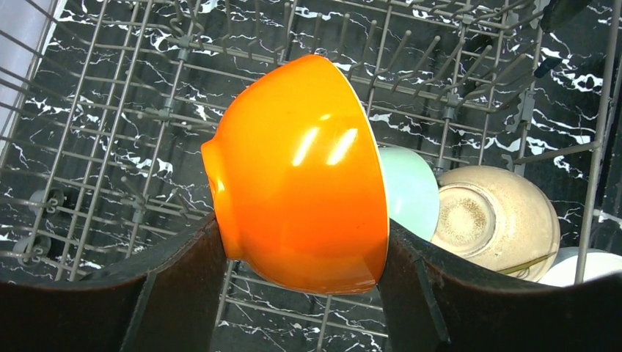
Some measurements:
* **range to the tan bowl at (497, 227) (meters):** 0.228
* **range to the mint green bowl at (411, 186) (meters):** 0.253
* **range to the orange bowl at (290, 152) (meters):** 0.107
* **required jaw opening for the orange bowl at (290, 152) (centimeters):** 6.2
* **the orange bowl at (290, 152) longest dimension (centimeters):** 9.1
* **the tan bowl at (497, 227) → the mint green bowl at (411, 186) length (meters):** 0.067
